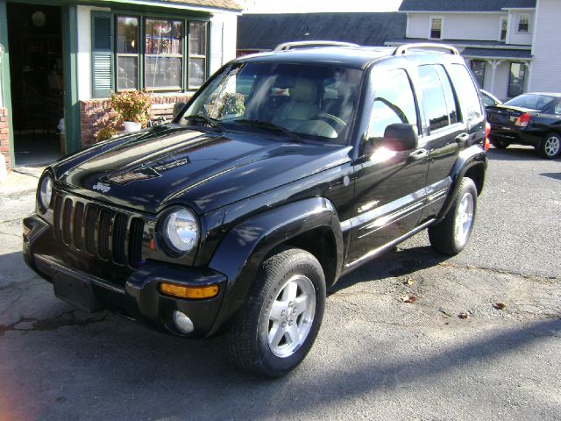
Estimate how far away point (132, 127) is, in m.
10.117
